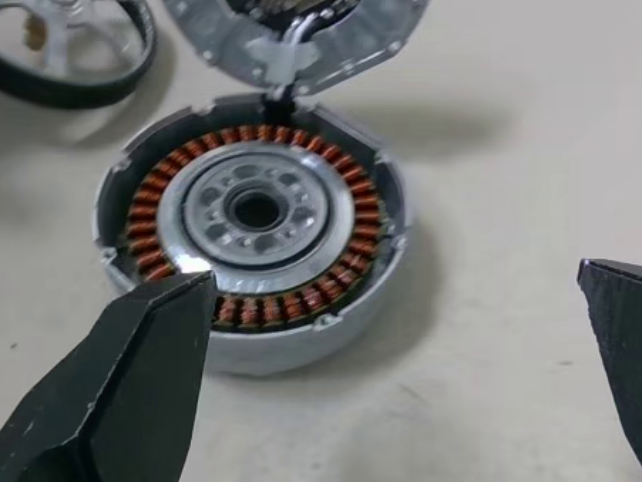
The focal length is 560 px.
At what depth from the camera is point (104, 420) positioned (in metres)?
0.06

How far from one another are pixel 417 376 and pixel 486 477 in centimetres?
3.3

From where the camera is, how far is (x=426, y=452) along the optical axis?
0.517 ft

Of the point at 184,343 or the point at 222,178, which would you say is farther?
the point at 222,178

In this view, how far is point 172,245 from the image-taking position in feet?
0.54

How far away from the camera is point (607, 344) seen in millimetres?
93

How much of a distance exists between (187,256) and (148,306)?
0.284 ft

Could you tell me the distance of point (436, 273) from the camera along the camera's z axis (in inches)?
7.54

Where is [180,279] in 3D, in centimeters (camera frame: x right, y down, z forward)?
(-2.3, 0.6, 9.3)

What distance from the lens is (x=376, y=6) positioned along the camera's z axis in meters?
0.18

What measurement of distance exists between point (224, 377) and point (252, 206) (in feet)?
0.17

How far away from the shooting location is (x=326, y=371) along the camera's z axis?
171 mm

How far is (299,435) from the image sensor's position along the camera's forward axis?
0.525 ft

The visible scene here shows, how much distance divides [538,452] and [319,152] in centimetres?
11.5

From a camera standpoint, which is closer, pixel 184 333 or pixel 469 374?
pixel 184 333

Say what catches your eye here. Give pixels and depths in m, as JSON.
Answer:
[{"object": "housing", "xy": [254, 225], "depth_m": 0.171}]

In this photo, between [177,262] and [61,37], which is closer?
[177,262]

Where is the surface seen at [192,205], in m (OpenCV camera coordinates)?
(-0.039, -0.011, 0.172)
